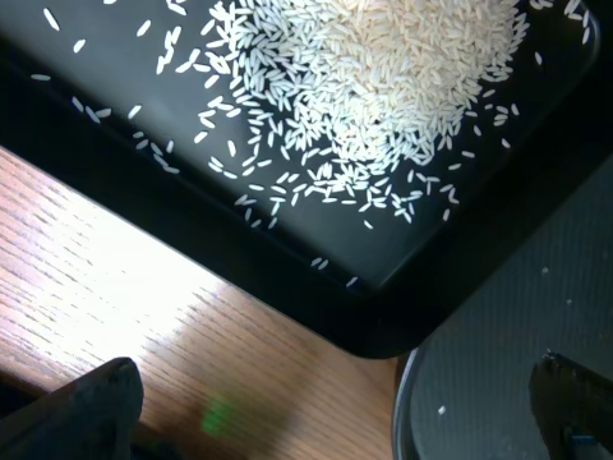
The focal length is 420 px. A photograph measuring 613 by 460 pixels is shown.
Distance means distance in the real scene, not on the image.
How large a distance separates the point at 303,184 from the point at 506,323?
146 mm

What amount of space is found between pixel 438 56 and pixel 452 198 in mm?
66

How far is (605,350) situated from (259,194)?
0.24m

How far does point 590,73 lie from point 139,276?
0.23 m

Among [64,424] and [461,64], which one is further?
[461,64]

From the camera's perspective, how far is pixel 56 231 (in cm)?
19.2

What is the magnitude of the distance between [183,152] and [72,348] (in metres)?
0.12

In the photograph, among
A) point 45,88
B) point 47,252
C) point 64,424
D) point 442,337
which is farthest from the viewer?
point 442,337

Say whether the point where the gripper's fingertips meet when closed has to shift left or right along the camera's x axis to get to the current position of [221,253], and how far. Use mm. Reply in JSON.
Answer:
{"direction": "left", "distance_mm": 41}

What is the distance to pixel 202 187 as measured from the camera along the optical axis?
186 mm

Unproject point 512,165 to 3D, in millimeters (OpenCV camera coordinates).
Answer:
(98, -31, 190)

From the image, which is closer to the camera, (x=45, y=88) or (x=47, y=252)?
(x=45, y=88)

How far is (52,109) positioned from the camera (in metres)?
0.16

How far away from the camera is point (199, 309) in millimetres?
215

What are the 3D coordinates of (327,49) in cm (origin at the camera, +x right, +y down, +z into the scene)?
(0.9, -7.3, 16.6)

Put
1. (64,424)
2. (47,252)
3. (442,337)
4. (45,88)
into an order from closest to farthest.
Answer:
(64,424), (45,88), (47,252), (442,337)

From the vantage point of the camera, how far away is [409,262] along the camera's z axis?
0.688 feet

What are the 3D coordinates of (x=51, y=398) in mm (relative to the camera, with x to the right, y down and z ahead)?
(-43, 29, 74)

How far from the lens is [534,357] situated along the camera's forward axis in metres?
0.24

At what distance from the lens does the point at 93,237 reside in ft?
0.64

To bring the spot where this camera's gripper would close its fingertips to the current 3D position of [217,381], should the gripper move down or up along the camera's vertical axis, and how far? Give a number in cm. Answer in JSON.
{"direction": "down", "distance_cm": 5.0}

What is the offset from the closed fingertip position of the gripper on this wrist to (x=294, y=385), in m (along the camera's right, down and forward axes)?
(-0.013, 0.056, 0.147)

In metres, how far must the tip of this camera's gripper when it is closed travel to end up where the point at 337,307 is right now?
0.11

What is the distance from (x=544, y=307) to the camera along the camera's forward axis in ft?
0.76

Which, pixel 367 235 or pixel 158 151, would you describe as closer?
pixel 158 151

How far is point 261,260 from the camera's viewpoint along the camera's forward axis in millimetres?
188
